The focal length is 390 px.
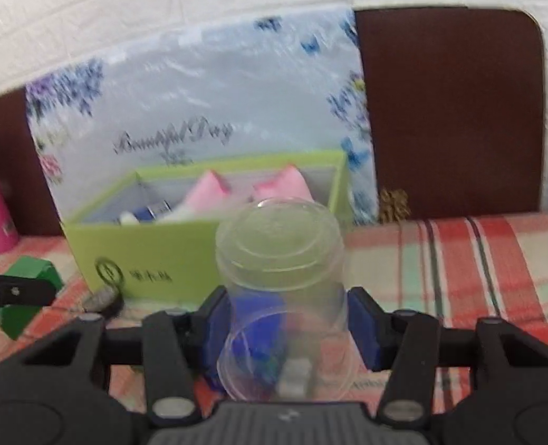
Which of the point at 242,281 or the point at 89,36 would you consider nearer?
the point at 242,281

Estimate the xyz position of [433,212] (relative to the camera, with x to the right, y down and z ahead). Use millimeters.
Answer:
(189, -10, 439)

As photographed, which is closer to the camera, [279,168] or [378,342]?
[378,342]

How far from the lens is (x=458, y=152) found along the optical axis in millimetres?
400

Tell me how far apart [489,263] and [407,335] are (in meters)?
0.298

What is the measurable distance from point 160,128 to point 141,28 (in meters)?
0.136

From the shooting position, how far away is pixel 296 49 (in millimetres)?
393

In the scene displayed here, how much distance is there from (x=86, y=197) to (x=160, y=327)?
524 millimetres

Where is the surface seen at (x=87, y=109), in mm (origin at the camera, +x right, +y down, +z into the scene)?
(-256, -150, 477)

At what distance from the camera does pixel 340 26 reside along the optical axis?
1.221 ft

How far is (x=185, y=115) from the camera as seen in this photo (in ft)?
1.484

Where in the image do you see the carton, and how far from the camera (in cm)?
(150, 249), 34.8 cm

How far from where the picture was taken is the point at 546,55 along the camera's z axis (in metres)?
0.344

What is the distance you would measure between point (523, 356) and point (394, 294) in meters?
0.264

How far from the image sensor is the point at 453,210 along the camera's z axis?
43.1 centimetres

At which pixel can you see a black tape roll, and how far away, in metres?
(105, 299), 0.363 metres

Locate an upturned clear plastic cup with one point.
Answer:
(282, 249)

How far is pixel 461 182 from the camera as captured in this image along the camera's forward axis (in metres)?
0.414

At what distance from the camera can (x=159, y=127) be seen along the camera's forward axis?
46.7 centimetres

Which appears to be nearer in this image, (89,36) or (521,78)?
(521,78)
